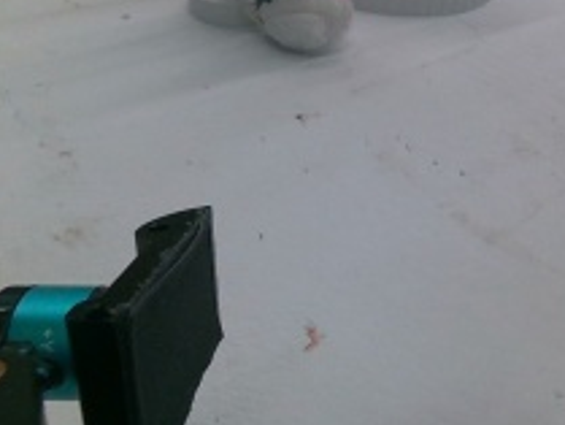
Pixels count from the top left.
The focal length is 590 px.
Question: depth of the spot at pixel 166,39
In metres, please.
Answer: roughly 0.367 m

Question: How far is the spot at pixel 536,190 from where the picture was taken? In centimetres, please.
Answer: roughly 26.8 cm

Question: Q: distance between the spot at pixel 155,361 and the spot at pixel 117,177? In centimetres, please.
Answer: roughly 20.4 cm

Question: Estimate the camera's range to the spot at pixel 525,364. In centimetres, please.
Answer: roughly 19.9 cm

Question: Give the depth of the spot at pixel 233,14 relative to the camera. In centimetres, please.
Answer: roughly 37.8 cm

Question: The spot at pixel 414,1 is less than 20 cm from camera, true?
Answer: no

